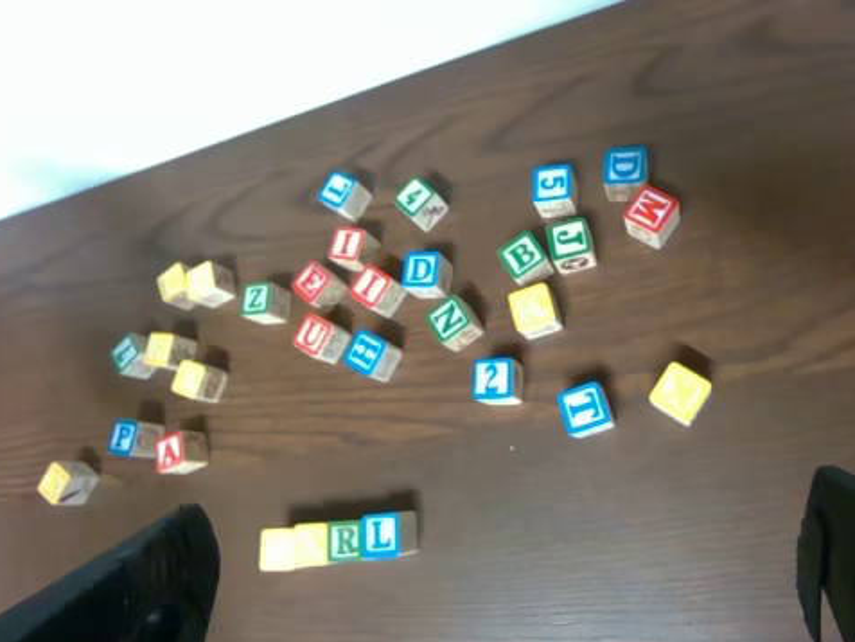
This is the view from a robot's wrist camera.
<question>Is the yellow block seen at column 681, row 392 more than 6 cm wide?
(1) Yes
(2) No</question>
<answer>(2) No</answer>
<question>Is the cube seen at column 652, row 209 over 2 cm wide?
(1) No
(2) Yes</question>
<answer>(2) Yes</answer>
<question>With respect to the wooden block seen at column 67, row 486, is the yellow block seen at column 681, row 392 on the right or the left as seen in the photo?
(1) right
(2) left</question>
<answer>(1) right</answer>
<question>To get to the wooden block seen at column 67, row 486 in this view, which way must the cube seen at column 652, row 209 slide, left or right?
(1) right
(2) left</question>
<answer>(2) left</answer>
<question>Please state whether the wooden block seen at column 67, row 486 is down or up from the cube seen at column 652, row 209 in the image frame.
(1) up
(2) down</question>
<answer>(2) down</answer>
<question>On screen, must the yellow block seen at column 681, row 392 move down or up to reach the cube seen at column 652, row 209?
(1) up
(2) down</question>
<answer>(1) up</answer>
